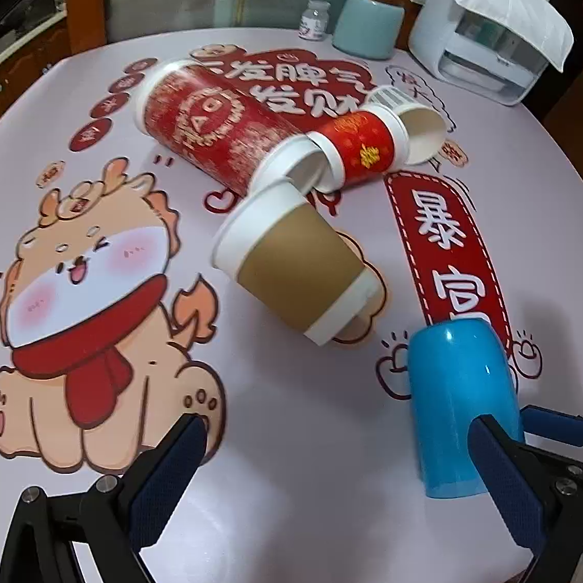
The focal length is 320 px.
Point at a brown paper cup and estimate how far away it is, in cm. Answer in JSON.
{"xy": [276, 245], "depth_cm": 15.7}
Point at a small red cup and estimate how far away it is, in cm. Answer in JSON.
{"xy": [365, 143], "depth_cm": 21.7}
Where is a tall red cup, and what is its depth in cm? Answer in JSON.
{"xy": [187, 106], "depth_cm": 17.4}
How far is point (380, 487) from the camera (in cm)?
18.4
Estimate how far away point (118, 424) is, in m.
0.16
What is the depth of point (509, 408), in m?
0.16
